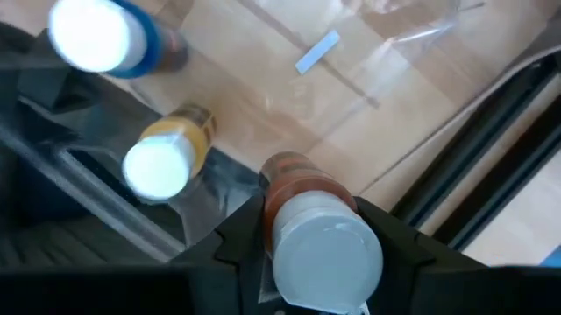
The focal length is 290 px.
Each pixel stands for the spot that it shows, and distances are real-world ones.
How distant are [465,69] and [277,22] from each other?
0.157 meters

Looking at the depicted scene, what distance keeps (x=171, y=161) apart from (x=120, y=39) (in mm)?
50

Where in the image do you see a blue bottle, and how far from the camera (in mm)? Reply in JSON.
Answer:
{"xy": [106, 37], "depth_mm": 103}

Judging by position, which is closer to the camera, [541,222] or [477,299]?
[477,299]

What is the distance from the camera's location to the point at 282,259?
65 mm

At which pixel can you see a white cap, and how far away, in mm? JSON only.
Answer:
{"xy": [326, 252], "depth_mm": 66}

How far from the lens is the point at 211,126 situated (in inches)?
7.63

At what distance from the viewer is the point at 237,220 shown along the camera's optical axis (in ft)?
0.268

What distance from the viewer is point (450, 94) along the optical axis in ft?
0.775

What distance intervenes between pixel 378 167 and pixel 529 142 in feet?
0.441

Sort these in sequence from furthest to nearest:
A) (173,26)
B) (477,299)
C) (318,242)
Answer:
1. (173,26)
2. (318,242)
3. (477,299)

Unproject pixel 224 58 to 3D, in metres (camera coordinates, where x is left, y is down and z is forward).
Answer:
(0.040, -0.073, 0.207)

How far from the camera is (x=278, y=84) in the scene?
0.217m

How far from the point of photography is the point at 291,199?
0.084m

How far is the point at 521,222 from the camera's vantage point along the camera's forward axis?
277 mm

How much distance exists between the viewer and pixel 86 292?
0.113 ft

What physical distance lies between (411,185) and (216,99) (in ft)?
0.614

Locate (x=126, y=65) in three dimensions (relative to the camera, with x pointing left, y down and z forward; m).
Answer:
(0.062, -0.038, 0.114)

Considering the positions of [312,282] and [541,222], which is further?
[541,222]
